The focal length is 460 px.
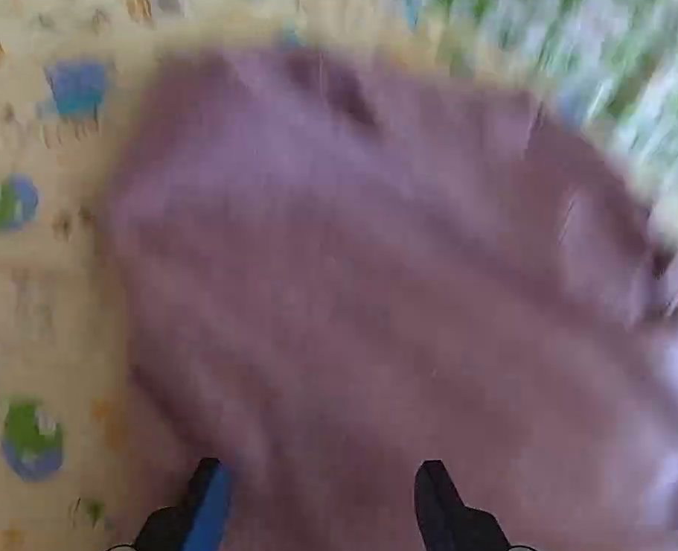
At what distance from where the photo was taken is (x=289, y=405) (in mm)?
140

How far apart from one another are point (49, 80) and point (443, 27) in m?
0.215

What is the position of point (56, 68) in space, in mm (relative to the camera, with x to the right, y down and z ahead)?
(-106, -86, 141)

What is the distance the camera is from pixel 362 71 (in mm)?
204

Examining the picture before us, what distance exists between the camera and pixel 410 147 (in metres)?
0.197

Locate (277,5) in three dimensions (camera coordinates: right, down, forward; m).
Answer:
(-0.028, -0.134, 0.198)

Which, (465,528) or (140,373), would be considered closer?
(465,528)

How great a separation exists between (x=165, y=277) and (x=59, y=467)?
6.8 cm

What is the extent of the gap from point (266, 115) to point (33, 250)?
0.098 m

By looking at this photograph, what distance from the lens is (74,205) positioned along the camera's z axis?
133 mm

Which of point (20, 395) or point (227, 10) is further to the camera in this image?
point (227, 10)

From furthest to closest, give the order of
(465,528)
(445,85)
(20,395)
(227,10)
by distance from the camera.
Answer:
(445,85), (227,10), (20,395), (465,528)

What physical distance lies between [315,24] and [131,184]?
12.5 cm

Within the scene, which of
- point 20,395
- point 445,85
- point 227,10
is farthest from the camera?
point 445,85

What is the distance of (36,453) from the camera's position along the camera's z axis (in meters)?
0.106

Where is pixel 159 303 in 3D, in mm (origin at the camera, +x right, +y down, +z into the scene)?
(-56, 8, 137)

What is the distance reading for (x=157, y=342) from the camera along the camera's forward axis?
133 millimetres

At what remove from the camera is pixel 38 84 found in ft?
0.448

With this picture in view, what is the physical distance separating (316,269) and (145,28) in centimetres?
12.7

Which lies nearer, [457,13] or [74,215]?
[74,215]

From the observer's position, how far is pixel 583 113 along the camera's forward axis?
0.284 metres

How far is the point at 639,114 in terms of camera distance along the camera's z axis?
0.296m
